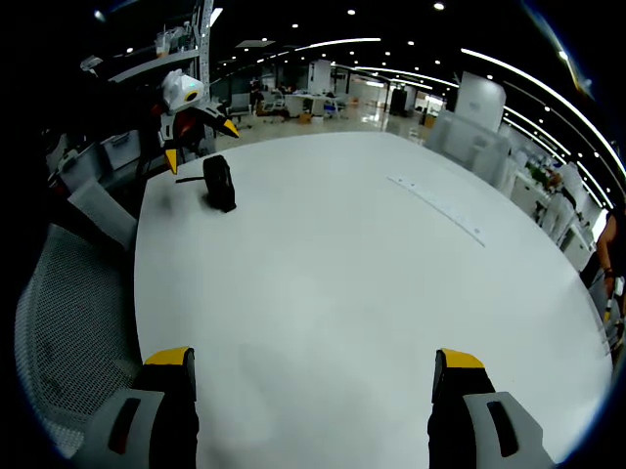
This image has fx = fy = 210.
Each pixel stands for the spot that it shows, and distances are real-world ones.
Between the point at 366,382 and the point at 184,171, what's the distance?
around 25.7 in
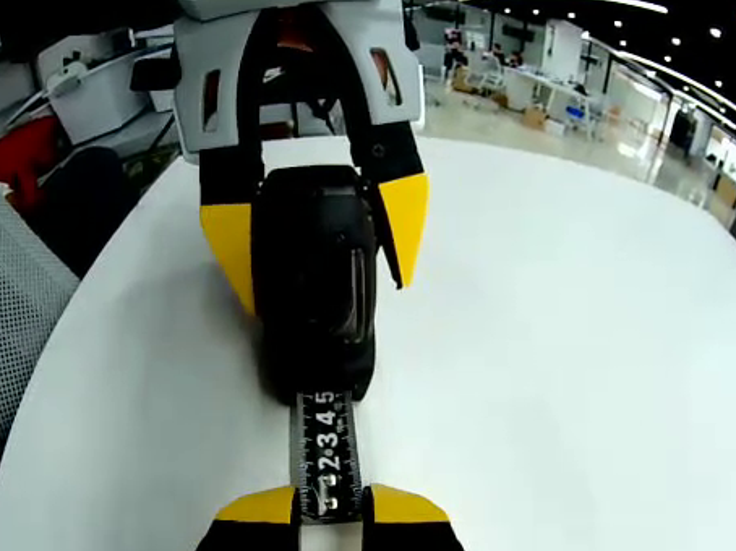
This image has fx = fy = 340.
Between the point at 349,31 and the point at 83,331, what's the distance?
around 9.1 in
